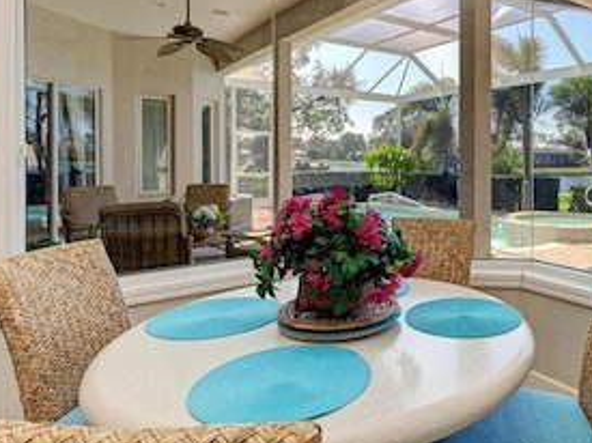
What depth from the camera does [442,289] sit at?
2.05m

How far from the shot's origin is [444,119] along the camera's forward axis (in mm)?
3515

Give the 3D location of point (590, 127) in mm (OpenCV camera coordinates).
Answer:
(1928, -602, 3128)

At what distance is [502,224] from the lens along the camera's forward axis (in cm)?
324

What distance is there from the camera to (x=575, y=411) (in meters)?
1.53

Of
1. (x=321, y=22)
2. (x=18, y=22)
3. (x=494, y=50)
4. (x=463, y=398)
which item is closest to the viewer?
(x=463, y=398)

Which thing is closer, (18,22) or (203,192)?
(18,22)

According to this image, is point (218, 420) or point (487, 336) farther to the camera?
point (487, 336)

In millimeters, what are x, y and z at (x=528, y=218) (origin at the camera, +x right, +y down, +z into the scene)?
(1475, -11, 3180)

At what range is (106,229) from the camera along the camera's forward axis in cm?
327

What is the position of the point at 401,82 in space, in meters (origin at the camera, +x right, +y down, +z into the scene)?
(0.77, -1.00, 3.74)

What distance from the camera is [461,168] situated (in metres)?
3.46

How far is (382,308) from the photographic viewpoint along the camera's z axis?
5.55ft

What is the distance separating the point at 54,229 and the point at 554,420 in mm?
2522

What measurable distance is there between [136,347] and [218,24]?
2.49 m

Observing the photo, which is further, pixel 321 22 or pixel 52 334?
pixel 321 22

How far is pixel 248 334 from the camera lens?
68.6 inches

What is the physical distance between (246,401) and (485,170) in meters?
2.55

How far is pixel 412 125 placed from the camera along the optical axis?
3.71m

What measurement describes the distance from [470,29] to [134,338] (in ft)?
8.60

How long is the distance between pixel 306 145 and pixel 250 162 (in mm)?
415

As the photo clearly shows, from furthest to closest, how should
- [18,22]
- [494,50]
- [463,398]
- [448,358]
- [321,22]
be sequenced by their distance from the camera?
[321,22] → [494,50] → [18,22] → [448,358] → [463,398]

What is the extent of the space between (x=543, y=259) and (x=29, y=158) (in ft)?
8.56
